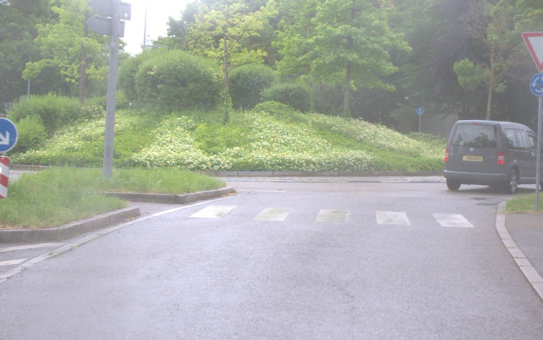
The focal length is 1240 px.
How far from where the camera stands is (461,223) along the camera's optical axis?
69.6 feet

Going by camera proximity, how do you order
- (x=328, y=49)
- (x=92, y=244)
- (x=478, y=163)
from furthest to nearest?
(x=328, y=49), (x=478, y=163), (x=92, y=244)

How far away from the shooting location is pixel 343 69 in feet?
142

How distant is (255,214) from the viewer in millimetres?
21666

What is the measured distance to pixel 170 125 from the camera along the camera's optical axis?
3994 cm

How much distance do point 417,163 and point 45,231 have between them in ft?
77.9

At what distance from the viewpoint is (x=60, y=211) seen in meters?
17.2

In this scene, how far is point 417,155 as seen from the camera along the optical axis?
39.5m

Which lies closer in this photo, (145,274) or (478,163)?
(145,274)

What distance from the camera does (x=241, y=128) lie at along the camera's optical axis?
39166 mm

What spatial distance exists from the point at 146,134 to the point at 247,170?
18.2 ft

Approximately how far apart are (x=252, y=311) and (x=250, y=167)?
956 inches

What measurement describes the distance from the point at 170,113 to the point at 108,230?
24.1 m

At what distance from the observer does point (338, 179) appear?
35142 mm

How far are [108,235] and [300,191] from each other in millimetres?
12948

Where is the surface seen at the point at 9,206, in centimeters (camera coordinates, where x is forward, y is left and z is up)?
(1743, 369, -51)

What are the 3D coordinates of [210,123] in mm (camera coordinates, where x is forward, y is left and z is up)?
(40336, 1972, 1516)

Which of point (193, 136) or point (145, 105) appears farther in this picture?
point (145, 105)

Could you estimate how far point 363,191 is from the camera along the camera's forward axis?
99.8 ft

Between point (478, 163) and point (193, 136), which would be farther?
point (193, 136)

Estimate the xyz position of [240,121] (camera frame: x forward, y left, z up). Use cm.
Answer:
(3939, 97, 154)

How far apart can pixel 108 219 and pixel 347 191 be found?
13165 mm

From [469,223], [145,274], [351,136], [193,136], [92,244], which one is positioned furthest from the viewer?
[351,136]
